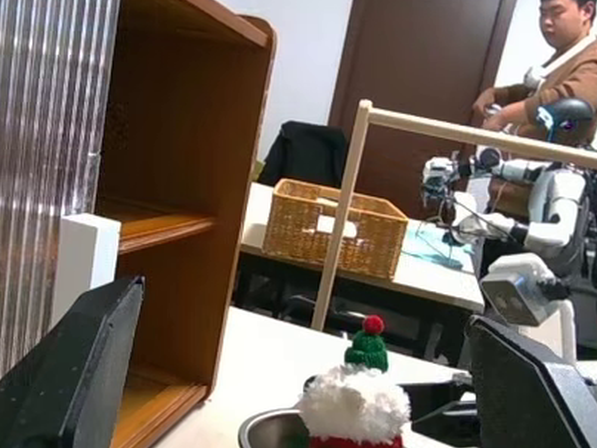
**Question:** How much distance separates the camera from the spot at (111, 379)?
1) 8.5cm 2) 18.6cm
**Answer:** 1

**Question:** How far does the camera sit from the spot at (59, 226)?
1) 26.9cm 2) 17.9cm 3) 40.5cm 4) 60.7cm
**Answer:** 1

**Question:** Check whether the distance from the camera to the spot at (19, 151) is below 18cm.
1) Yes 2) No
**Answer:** 2

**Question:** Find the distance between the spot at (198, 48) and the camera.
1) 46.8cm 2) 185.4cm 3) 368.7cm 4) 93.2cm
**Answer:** 1

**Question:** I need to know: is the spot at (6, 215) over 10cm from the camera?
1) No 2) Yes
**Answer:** 2

